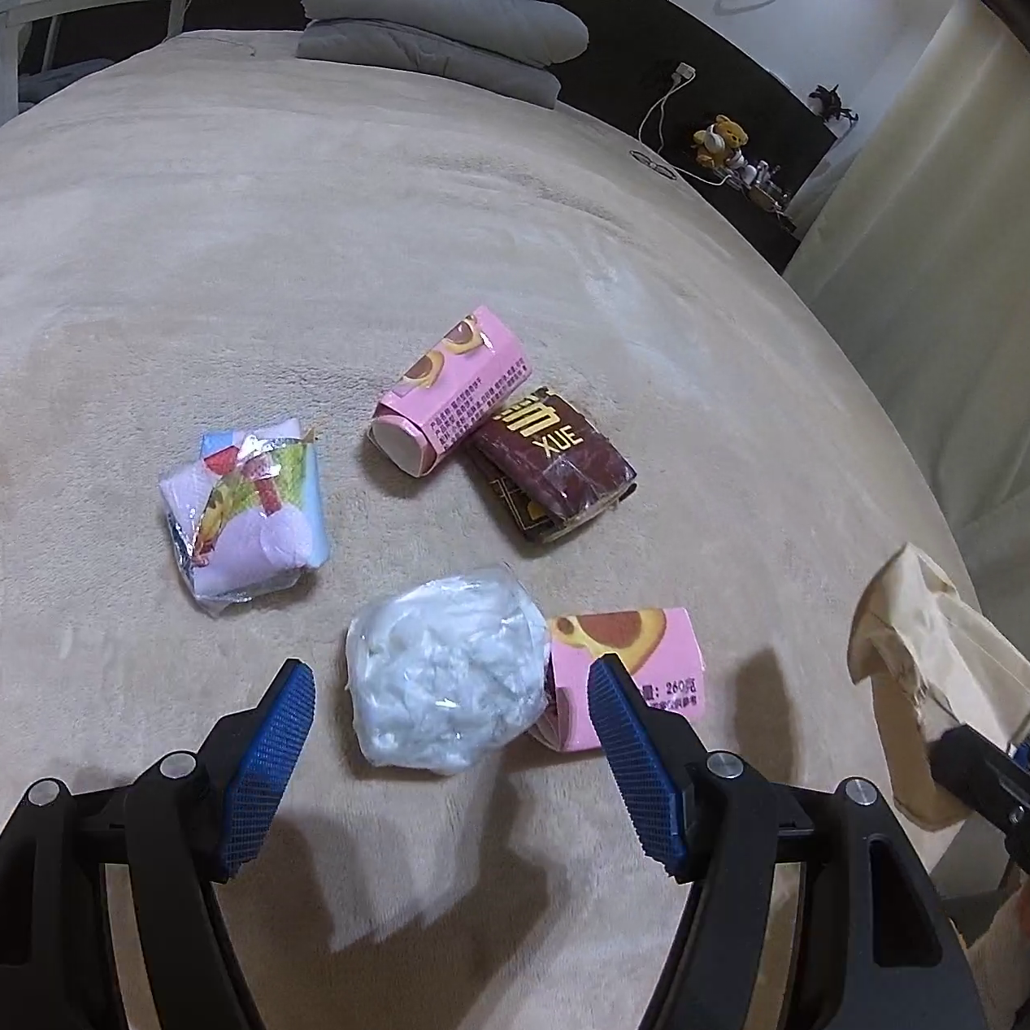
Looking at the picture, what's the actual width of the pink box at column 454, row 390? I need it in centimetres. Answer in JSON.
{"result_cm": 3.1}
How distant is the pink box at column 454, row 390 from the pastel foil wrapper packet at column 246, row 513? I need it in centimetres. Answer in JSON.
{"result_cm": 7.9}
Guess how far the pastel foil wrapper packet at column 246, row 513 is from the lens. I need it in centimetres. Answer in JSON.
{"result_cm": 13.1}
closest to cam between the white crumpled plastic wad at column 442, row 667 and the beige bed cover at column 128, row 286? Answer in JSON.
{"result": "white crumpled plastic wad"}
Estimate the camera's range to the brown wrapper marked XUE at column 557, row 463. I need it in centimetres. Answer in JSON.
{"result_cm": 17.9}
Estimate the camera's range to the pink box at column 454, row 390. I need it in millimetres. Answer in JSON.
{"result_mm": 164}
